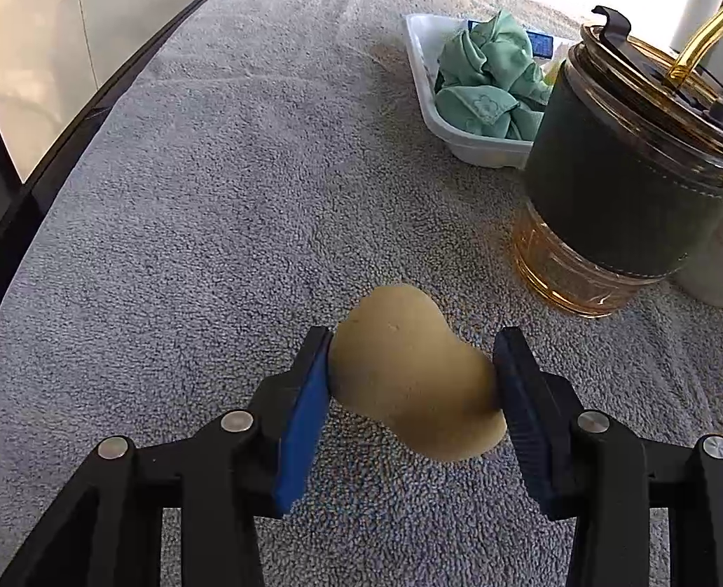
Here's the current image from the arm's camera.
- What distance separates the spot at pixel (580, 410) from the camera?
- Somewhere near 79 millimeters.
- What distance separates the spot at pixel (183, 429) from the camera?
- Somewhere near 143 millimeters.
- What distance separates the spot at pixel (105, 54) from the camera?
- Somewhere near 639 millimeters.
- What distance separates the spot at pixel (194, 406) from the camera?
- Somewhere near 149 millimeters.
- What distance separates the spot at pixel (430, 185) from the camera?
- Somewhere near 218 millimeters.
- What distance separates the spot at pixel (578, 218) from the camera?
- Somewhere near 140 millimeters.
